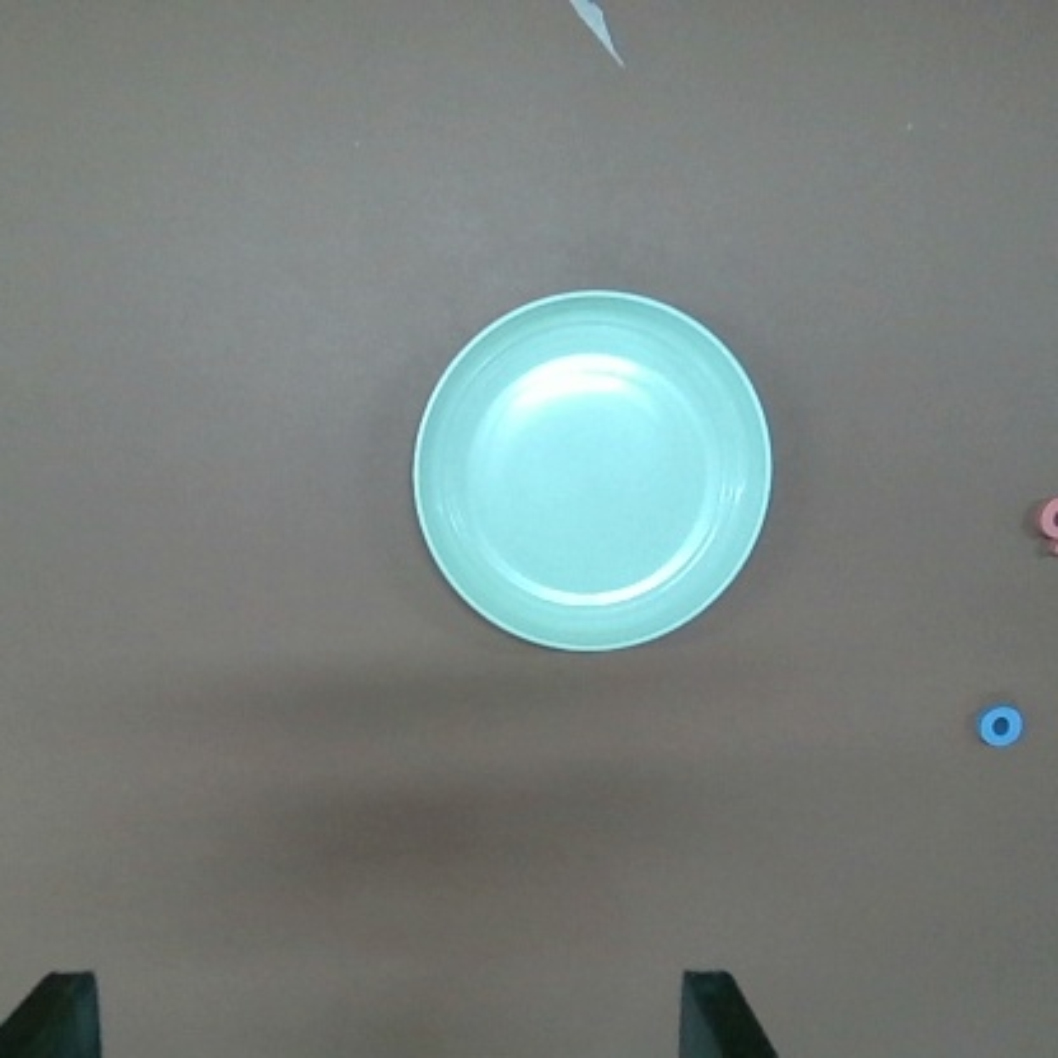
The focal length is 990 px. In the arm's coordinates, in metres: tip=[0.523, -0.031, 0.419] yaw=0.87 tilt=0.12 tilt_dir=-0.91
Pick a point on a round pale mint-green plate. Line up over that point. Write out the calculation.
Round pale mint-green plate: pixel (591, 451)
Spot straight below the gripper: (453, 588)
Gap right in the image ≈ 0.079 m
Gap up in the image ≈ 0.073 m
Image right, in the arm's axes = (cos(yaw), sin(yaw)) = (cos(0.87), sin(0.87)) = (0.645, 0.764)
Image up, in the arm's axes = (-sin(yaw), cos(yaw)) = (-0.764, 0.645)
Move = gap right · image right + gap up · image up = 0.079 · (0.645, 0.764) + 0.073 · (-0.764, 0.645) = (-0.005, 0.107) m
New position = tip + move = (0.523, -0.031) + (-0.005, 0.107) = (0.518, 0.076) m
Length of the move = √((-0.005)² + 0.107²) = 0.107 m
Lined up before moving (within 0.02 m)? 0.107 ≥ 0.02, so no
